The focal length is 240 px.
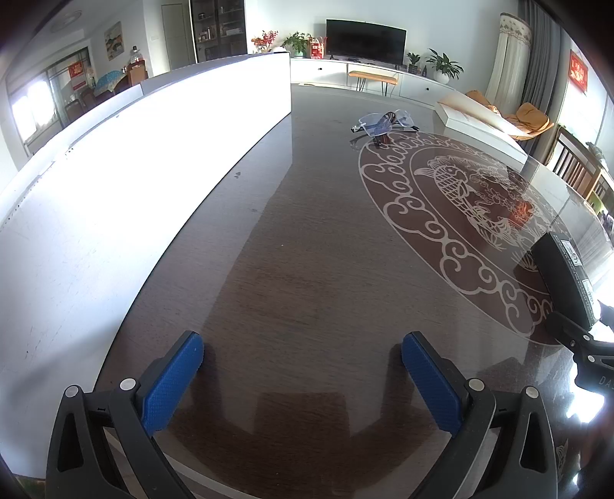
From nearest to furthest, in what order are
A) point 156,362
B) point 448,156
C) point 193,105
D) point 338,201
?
point 156,362 → point 193,105 → point 338,201 → point 448,156

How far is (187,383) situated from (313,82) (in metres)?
2.926

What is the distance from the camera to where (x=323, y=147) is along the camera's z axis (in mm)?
237

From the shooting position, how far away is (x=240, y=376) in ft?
0.353

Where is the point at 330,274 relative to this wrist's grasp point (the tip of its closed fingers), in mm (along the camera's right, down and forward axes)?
(18, -29, 12)

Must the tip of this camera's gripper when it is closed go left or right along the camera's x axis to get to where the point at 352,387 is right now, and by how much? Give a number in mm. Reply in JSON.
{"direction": "right", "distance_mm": 26}

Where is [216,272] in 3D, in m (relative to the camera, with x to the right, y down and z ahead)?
(-0.053, 0.004, 0.144)

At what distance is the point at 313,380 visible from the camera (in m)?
0.107

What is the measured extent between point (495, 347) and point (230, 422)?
16.4 cm

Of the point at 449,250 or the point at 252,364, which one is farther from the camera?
the point at 449,250

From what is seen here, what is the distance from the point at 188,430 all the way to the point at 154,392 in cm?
4.8

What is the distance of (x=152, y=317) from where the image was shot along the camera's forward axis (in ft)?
0.409

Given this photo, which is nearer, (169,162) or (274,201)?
(169,162)

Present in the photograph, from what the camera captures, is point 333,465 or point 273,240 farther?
point 273,240

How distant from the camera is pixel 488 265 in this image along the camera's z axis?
14.6 cm

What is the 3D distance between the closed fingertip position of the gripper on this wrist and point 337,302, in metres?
0.025

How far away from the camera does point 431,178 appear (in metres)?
0.211

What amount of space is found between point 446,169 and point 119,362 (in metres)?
0.355

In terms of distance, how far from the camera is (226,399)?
0.330 feet

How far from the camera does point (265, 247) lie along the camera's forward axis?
0.155 m

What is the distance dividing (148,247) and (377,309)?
0.493 feet

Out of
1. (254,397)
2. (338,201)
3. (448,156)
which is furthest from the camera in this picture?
(448,156)

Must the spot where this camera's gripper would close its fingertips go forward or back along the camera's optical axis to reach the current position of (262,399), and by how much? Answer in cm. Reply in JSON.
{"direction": "back", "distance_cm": 2.9}

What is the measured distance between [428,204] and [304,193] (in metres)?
0.111

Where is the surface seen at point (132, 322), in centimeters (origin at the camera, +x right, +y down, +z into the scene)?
(-10.8, 3.6, 12.2)

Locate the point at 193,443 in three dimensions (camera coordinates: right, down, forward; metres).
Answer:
(-0.054, 0.089, 0.084)

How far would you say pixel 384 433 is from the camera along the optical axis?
89mm
